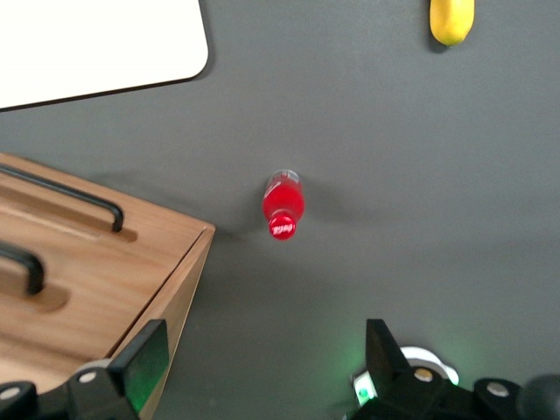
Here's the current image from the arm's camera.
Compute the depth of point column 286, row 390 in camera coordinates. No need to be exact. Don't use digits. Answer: sixty-three centimetres
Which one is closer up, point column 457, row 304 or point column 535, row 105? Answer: point column 535, row 105
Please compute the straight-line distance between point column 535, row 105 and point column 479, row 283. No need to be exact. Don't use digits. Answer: twenty-nine centimetres
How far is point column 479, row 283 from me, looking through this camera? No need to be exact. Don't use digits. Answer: fifty-seven centimetres
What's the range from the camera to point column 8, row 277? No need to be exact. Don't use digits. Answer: twenty-seven centimetres
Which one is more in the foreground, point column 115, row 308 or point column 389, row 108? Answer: point column 115, row 308
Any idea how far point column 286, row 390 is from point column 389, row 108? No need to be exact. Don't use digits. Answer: fifty-three centimetres
